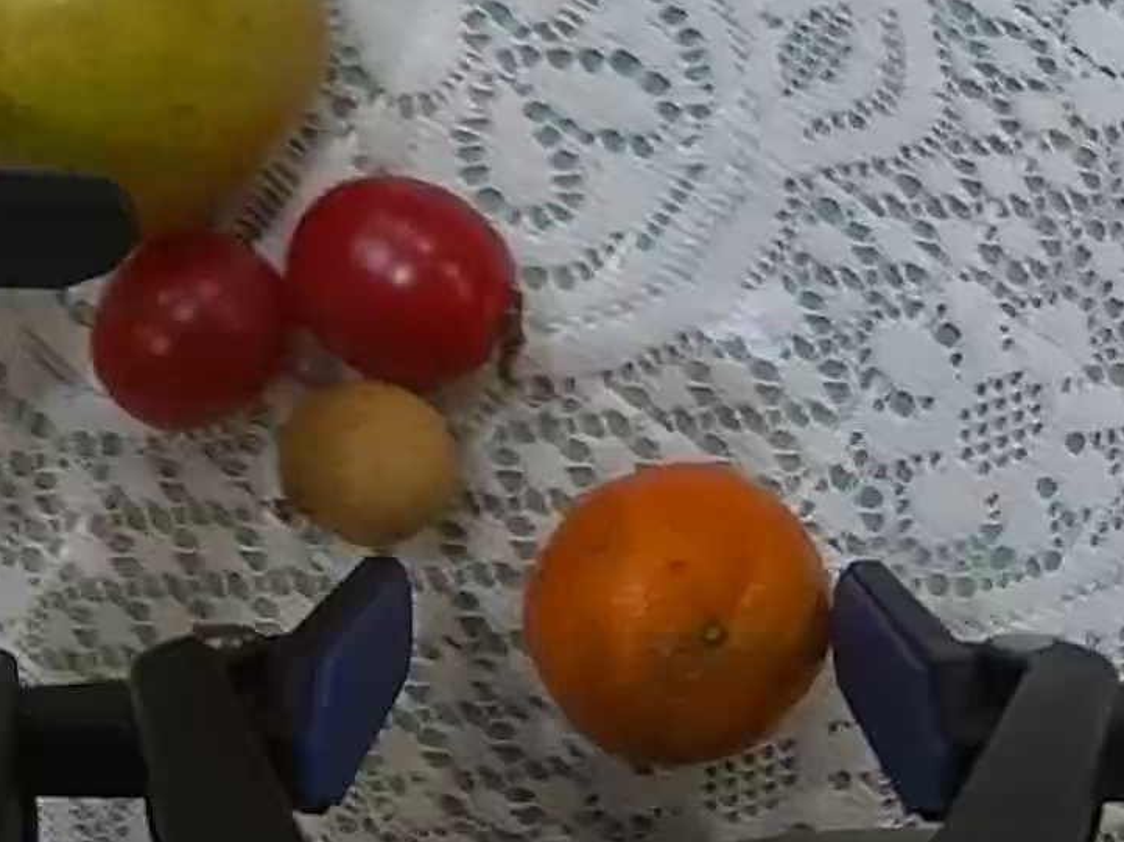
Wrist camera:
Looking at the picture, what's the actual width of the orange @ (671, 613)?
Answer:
Best guess: 1.5 inches.
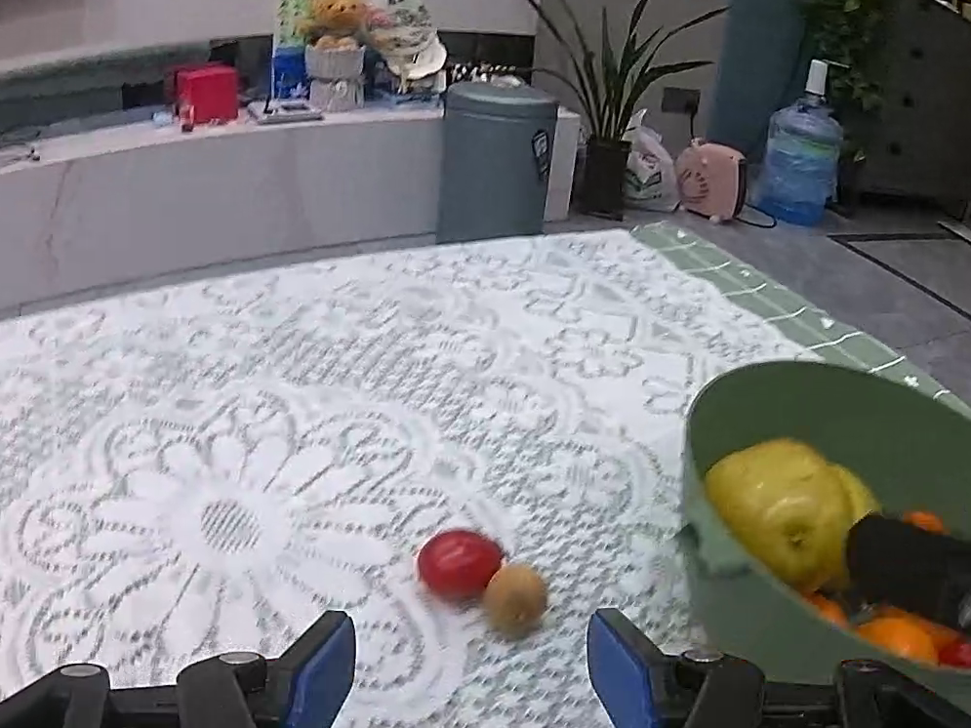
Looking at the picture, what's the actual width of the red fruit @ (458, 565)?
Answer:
Best guess: 1.2 inches.
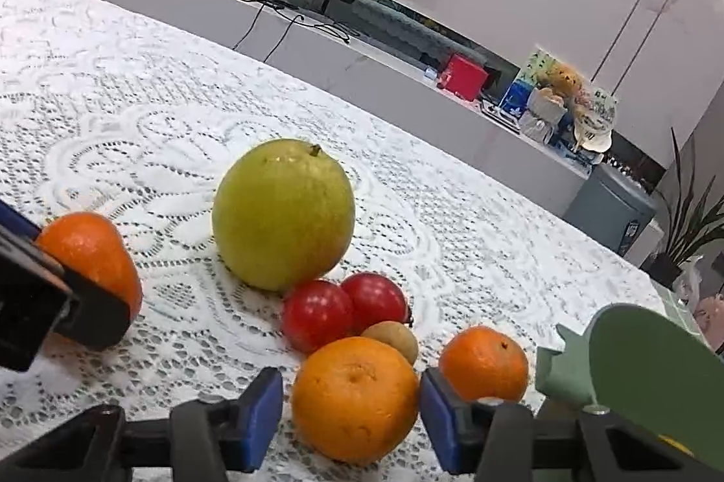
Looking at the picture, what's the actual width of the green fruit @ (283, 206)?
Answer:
Best guess: 2.4 inches.
